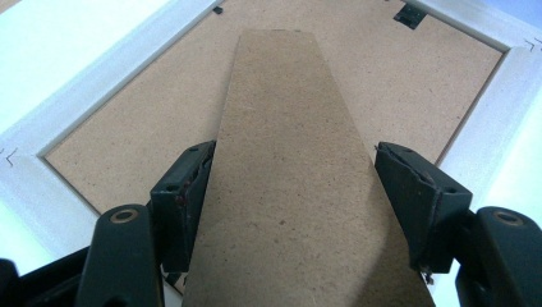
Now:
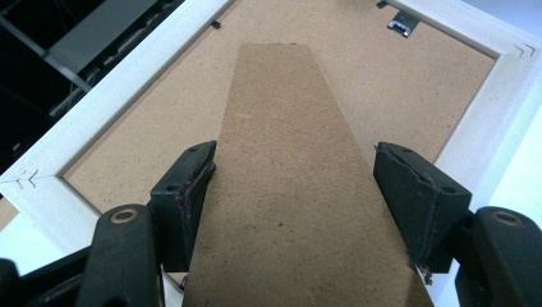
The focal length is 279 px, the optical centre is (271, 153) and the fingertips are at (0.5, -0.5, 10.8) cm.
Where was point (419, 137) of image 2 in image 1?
[428, 127]
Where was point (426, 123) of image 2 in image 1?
[435, 113]
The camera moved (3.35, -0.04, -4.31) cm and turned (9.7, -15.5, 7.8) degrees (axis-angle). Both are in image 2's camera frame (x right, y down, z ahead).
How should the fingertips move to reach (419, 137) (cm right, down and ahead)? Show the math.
Same point in image 1: (428, 127)
Lens distortion: small
With the camera's turn undone = (428, 127) rotated by (-9.7, 15.5, -7.8) degrees = (543, 142)
Shift in x = 543 − 419 = 124 px
Pixels from centre = 543 − 271 = 272 px
Depth = (focal length × move right − pixels from centre × move ahead) ÷ shift = (279 × 3.35 − 272 × (-4.31)) ÷ 124 = (934.65 − (-1172.32)) ÷ 124 = 2106.97 ÷ 124 = 17.0 cm
Right of the camera = (x − centre x) × depth ÷ focal length = (419 − 271) × 17.0 ÷ 279 = 9.0 cm
Down from the camera = (y − centre y) × depth ÷ focal length = (137 − 153) × 17.0 ÷ 279 = -1.0 cm
From the fingertips = (right, down, depth) − fingertips = (9.0, -1.0, 17.0) − (0.5, -0.5, 10.8) = (8.5, -0.5, 6.2) cm
Is that point where the fingertips would close? no
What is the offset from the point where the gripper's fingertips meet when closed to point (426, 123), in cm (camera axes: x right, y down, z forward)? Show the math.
Same point in image 1: (435, 113)
Lens distortion: small
With the camera's turn undone = (435, 113) rotated by (-9.7, 15.5, -7.8) degrees = (548, 125)
Shift in x = 548 − 426 = 122 px
Pixels from centre = 548 − 271 = 277 px
Depth = (focal length × move right − pixels from centre × move ahead) ÷ shift = (279 × 3.35 − 277 × (-4.31)) ÷ 122 = (934.65 − (-1193.87)) ÷ 122 = 2128.52 ÷ 122 = 17.4 cm
Right of the camera = (x − centre x) × depth ÷ focal length = (426 − 271) × 17.4 ÷ 279 = 9.7 cm
Down from the camera = (y − centre y) × depth ÷ focal length = (123 − 153) × 17.4 ÷ 279 = -1.9 cm
From the fingertips = (right, down, depth) − fingertips = (9.7, -1.9, 17.4) − (0.5, -0.5, 10.8) = (9.2, -1.4, 6.6) cm
Is that point where the fingertips would close? no
